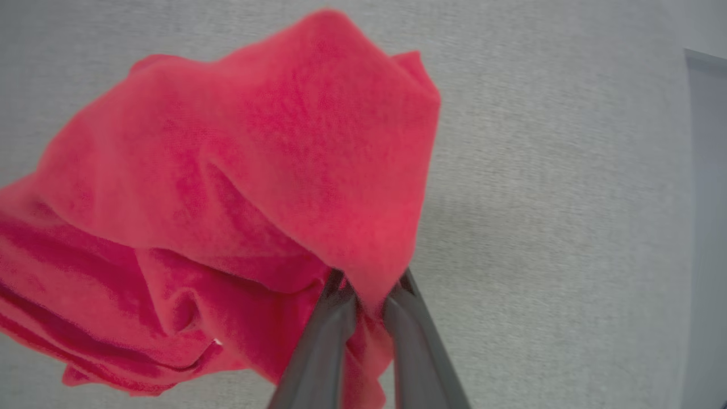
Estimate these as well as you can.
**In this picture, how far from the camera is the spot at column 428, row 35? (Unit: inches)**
about 9.2 in

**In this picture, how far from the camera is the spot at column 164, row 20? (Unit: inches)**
about 8.3 in

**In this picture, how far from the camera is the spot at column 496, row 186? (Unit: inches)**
about 8.4 in

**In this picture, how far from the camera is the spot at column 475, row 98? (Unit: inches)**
about 8.9 in

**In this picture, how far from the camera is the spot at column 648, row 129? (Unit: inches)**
about 9.4 in

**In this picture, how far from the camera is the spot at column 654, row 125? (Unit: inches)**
about 9.5 in

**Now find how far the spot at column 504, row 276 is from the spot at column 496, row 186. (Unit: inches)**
about 2.6 in

